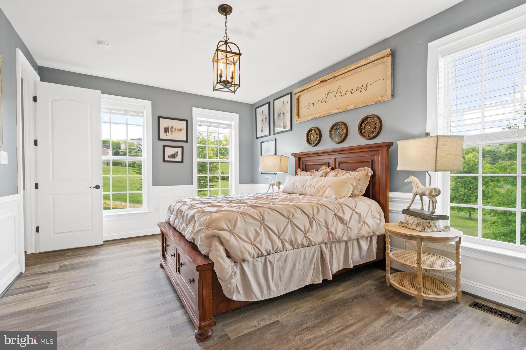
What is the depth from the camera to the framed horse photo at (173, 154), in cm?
450.2
